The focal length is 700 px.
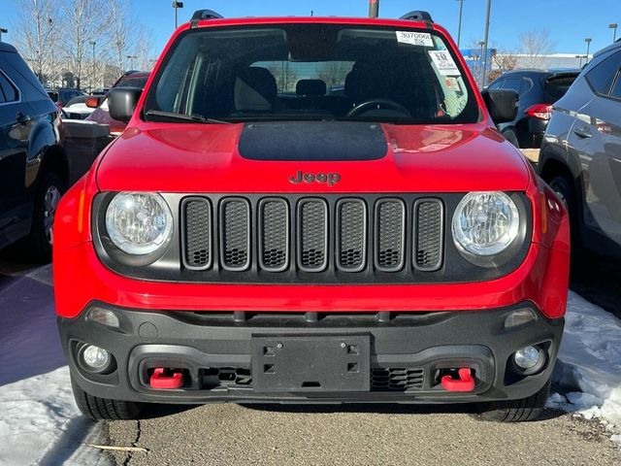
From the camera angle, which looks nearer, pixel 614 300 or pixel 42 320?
pixel 42 320

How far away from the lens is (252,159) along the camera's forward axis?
2664 millimetres

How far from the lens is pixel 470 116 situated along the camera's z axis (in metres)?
3.66

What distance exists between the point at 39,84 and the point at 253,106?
3.36 meters

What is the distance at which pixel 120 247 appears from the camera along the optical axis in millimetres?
2604

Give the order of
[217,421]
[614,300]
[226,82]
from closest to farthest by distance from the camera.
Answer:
1. [217,421]
2. [226,82]
3. [614,300]

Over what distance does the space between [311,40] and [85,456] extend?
8.30 feet

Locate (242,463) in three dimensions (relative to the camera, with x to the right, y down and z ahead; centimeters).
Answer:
(-28, 95, 289)

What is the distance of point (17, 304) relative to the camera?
477cm

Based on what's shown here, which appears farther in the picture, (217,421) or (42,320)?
(42,320)

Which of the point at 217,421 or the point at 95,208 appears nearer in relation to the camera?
the point at 95,208

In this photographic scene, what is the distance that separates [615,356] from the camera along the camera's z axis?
3.88 m

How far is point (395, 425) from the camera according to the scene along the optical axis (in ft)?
10.5

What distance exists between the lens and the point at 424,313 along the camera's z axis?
257cm

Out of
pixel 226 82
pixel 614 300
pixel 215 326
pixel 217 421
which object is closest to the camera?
pixel 215 326

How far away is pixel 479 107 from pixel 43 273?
11.9ft

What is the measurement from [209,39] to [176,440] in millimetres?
2275

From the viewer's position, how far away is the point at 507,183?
2.62 metres

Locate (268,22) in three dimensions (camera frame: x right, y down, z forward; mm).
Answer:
(-246, -1226, 4094)

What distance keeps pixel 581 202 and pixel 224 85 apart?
2.74 metres

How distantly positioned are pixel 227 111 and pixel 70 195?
118 centimetres

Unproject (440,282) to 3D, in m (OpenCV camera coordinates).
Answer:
(0.47, 0.18, 2.57)

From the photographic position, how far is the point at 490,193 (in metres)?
2.62
